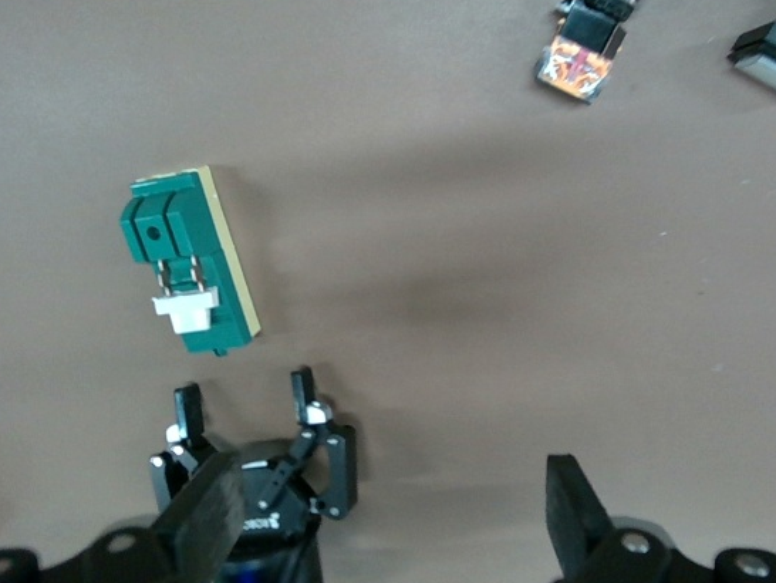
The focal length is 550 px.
1. Please report the distance between the fingertips and the switch at (192, 263).
roughly 23.4 cm
